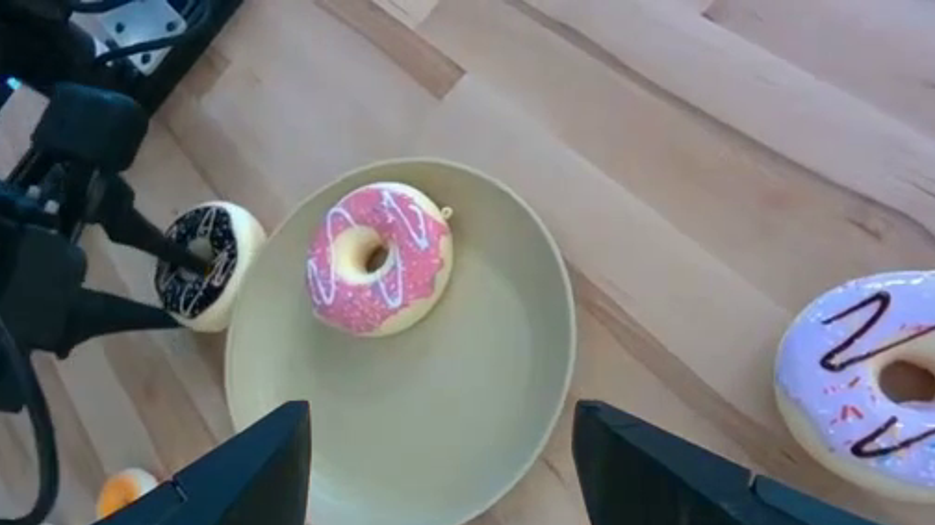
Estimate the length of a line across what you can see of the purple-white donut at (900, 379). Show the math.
Physical size: about 7.9 cm
Opposite edges: (884, 273), (884, 494)
Apparent size = 494 - 273 = 221 px
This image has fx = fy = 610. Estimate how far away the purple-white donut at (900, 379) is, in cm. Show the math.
Depth = focal length * physical size / apparent size = 610 * 7.9 / 221 = 21.8 cm
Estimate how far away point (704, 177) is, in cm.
27.9
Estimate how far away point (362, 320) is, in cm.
31.1
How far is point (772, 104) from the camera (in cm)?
27.2
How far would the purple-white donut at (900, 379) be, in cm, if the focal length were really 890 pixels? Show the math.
Depth = focal length * physical size / apparent size = 890 * 7.9 / 221 = 31.8 cm
